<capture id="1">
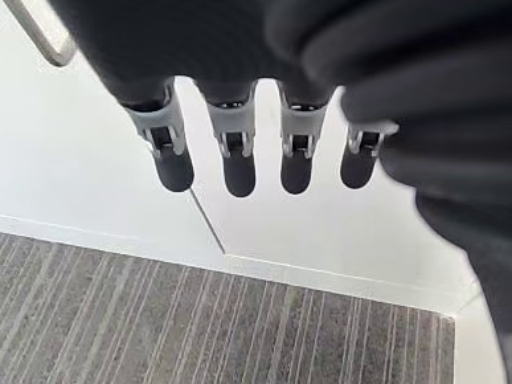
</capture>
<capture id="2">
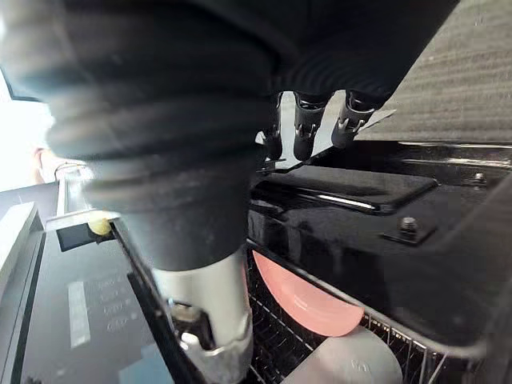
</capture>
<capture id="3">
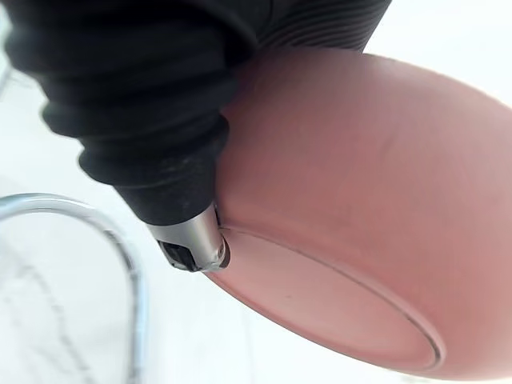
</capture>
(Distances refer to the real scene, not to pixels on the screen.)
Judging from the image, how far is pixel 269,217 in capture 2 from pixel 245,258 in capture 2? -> 4.0 centimetres
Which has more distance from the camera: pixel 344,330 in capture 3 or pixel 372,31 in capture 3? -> pixel 344,330 in capture 3
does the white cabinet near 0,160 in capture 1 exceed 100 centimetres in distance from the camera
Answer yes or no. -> no
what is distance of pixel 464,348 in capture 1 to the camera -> 56.6 centimetres
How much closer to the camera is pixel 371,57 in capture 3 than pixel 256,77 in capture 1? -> 2.3 centimetres
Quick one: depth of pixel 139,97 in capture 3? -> 4.7 centimetres
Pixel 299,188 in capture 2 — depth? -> 13.6 centimetres
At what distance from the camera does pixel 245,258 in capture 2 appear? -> 8.2 centimetres
